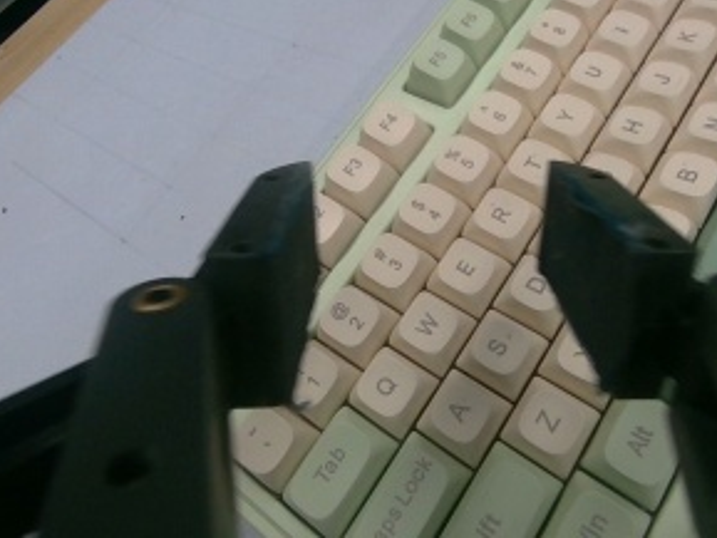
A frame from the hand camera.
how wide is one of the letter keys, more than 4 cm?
no
